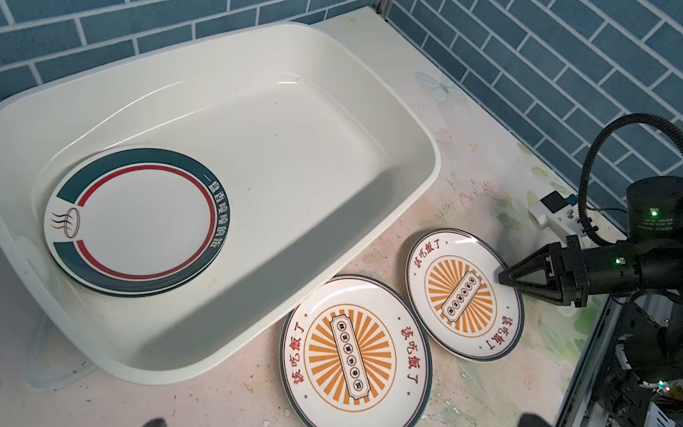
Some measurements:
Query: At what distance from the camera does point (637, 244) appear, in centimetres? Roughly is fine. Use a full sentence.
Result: Looking through the camera, point (637, 244) is about 40cm away.
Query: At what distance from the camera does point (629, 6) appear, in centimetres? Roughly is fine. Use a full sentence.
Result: Looking through the camera, point (629, 6) is about 59cm away.
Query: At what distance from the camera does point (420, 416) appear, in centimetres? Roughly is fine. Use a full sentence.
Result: Looking through the camera, point (420, 416) is about 38cm away.
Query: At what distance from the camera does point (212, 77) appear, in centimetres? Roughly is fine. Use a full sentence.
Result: Looking through the camera, point (212, 77) is about 50cm away.
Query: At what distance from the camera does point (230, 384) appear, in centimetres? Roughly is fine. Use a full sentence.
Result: Looking through the camera, point (230, 384) is about 36cm away.
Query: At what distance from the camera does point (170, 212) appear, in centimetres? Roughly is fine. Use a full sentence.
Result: Looking through the camera, point (170, 212) is about 41cm away.
